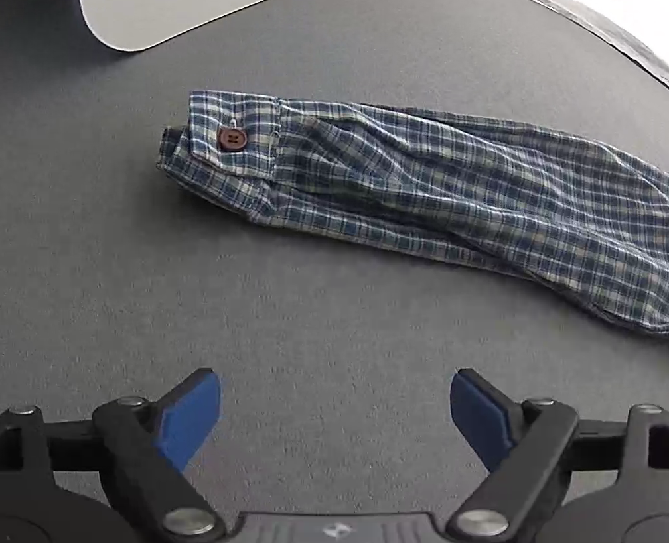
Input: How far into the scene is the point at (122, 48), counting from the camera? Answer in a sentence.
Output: Measured from the camera, the point at (122, 48) is 26.8 centimeters away.
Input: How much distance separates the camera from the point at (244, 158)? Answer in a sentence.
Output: From where the picture was taken, the point at (244, 158) is about 21.6 centimeters away.
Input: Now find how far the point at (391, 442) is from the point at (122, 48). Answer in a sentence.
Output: The actual distance between the point at (122, 48) and the point at (391, 442) is close to 27.1 centimeters.
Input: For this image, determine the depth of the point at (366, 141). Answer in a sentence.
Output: The range from the camera to the point at (366, 141) is 23.4 centimeters.
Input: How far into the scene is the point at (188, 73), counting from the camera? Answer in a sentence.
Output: The camera sees the point at (188, 73) at a depth of 27.8 centimeters.
